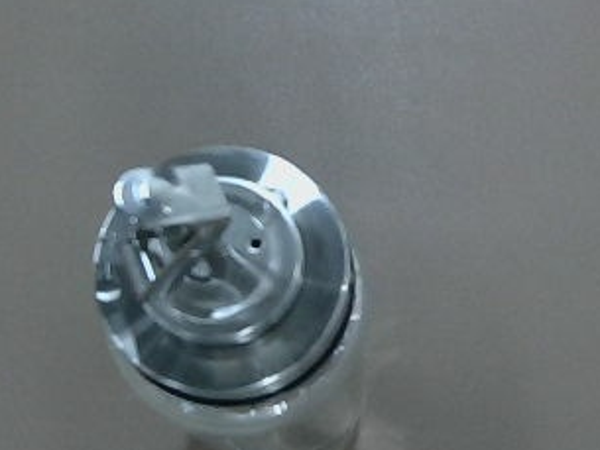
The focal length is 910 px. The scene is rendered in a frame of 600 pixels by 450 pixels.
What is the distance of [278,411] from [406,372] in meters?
0.156

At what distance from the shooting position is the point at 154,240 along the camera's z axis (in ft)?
0.538

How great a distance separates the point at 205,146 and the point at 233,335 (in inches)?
8.09

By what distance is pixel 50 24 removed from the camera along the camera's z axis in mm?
389

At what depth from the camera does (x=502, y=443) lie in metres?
0.329

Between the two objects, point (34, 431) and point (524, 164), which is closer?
point (34, 431)

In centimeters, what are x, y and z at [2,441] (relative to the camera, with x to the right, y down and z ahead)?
(-10.7, 7.8, 33.6)

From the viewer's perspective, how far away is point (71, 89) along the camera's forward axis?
38.0 cm

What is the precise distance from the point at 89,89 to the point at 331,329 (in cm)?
22.9

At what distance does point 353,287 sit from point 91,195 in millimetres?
197

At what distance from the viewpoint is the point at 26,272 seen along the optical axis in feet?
1.168

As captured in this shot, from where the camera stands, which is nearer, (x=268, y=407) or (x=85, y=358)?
(x=268, y=407)

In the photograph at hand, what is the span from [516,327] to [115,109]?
18.3cm

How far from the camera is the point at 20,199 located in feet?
1.198

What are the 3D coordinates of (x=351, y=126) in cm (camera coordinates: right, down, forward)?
(2.1, -4.0, 37.1)

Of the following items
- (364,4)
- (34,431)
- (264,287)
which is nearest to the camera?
(264,287)

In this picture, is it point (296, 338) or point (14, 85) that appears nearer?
point (296, 338)

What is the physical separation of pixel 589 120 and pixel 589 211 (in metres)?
0.040

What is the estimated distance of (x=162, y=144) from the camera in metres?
0.371

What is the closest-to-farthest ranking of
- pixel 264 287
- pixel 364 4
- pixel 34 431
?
pixel 264 287, pixel 34 431, pixel 364 4

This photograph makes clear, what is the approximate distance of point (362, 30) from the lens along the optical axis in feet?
1.261

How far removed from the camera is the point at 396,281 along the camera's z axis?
350 mm

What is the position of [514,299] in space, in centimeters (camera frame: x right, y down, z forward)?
(8.3, 2.9, 34.6)
